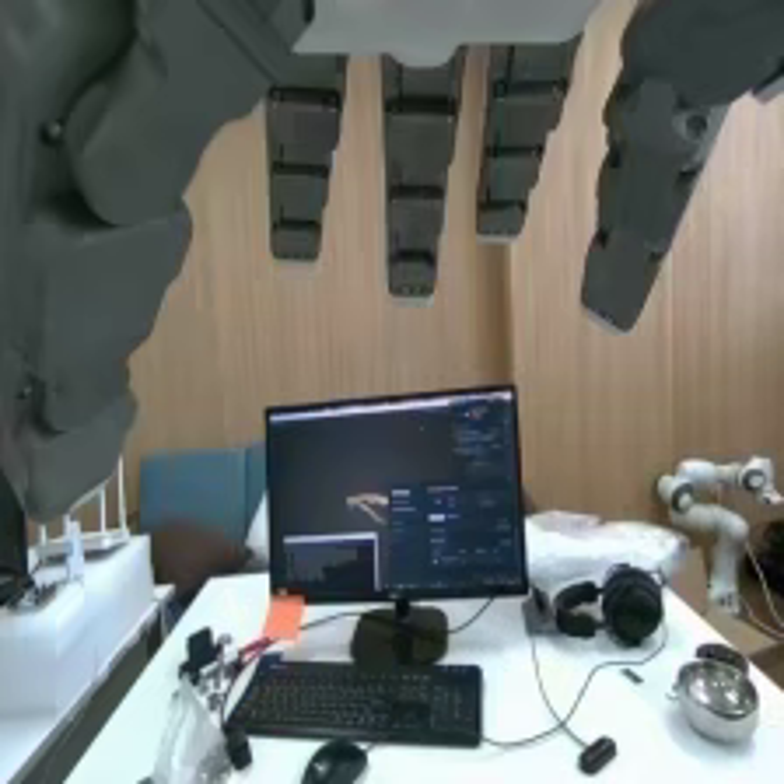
Operator: How long is the monitor located at (x=397, y=498) from one end to the other? Tell me briefly.
Robot: Best guess, 524 mm.
Operator: Which object lies further away from the lens, the shiny metal pot located at (x=719, y=698) or the monitor located at (x=397, y=498)? Answer in a sentence.
Robot: The monitor is the farther one.
Operator: What depth would a depth sensor at the camera report for the black keyboard located at (x=358, y=701)? Answer in a sentence.
Robot: Its depth is about 847 mm.
